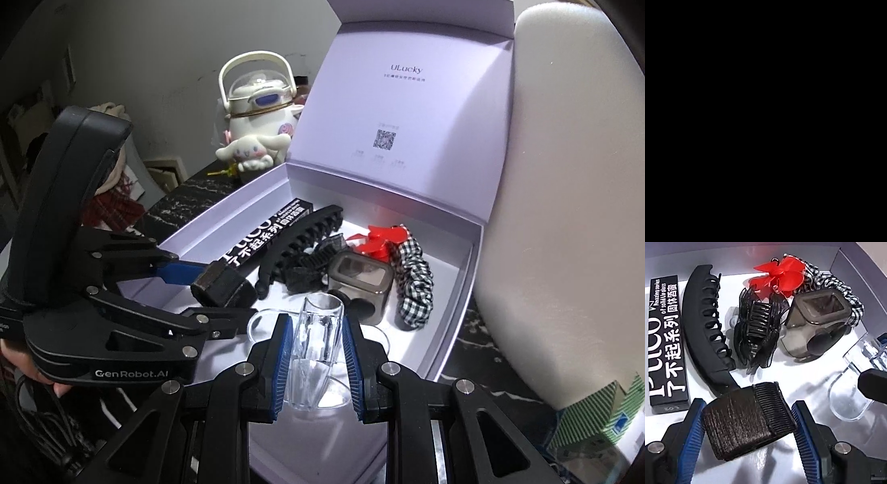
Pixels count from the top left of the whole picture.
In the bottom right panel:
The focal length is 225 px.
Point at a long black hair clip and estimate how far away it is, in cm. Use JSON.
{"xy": [703, 326], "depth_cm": 16.2}
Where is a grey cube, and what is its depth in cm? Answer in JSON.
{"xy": [814, 322], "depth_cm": 14.0}
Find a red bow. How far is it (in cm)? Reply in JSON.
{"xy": [777, 278], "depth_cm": 18.2}
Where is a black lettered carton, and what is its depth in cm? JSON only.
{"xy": [667, 348], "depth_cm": 14.7}
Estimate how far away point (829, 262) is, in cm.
22.7
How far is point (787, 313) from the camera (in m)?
0.16
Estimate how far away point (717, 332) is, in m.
0.16
